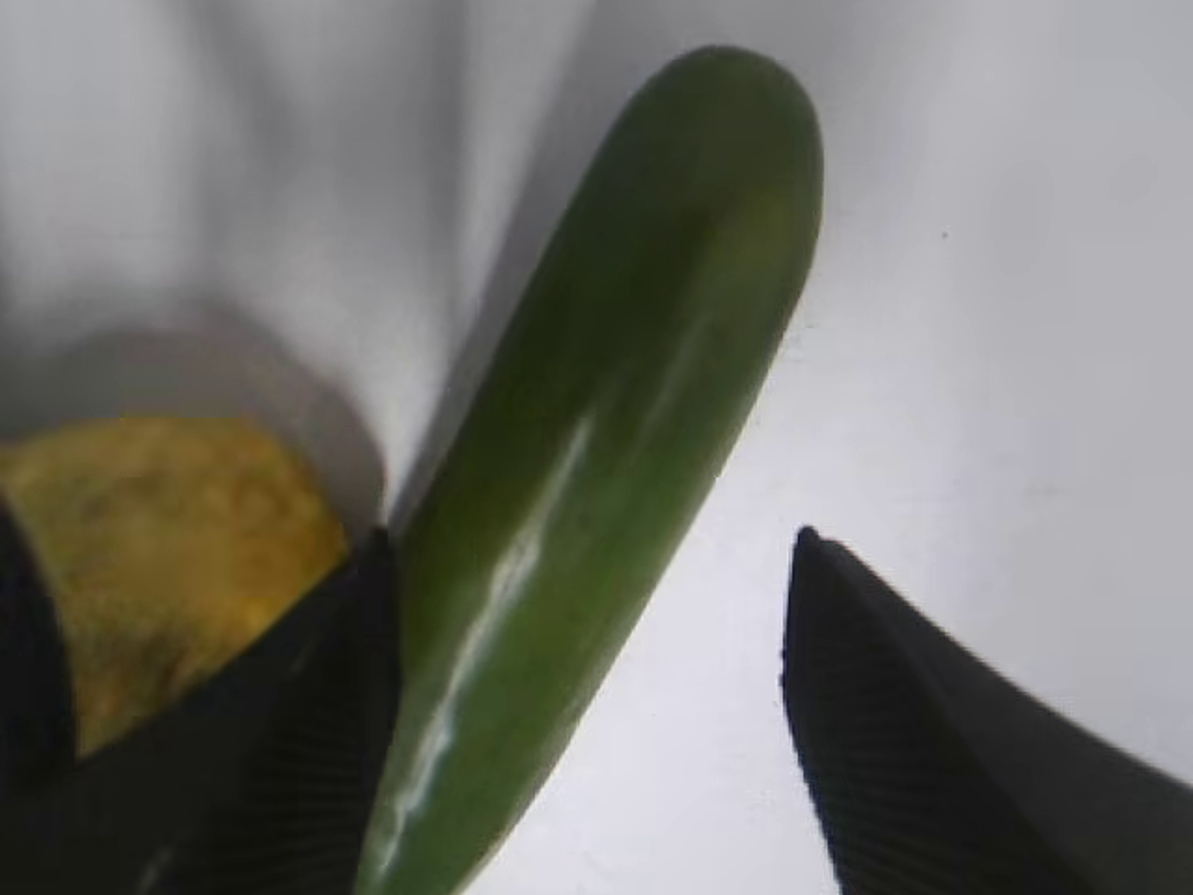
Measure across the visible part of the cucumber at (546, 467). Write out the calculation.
Actual size ≈ 4.4 cm
Edges: (460, 425), (682, 535)
Size in the image = √((682 - 460)² + (535 - 425)²) = 248 px
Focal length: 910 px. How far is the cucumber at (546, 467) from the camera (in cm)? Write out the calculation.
Distance = focal length × actual size / size in the image = 910 × 4.4 / 248 = 16.1 cm
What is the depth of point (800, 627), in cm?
11.3
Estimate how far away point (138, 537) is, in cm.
13.6
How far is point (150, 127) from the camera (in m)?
0.167
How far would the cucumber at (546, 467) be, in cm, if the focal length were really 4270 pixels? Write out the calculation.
Distance = focal length × actual size / size in the image = 4270 × 4.4 / 248 = 75.8 cm
